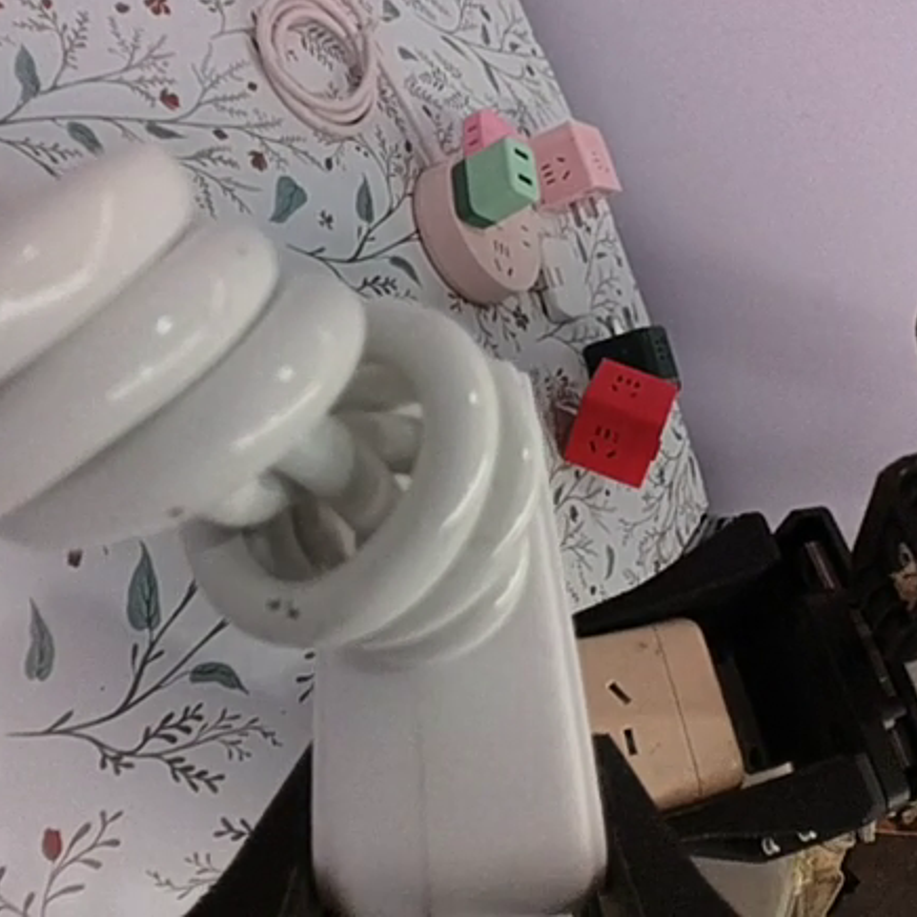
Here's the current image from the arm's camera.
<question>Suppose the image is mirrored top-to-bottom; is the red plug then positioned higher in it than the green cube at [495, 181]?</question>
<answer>Yes.</answer>
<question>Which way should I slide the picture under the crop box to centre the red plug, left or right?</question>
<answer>Left.</answer>
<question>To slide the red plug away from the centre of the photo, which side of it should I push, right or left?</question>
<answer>Left.</answer>
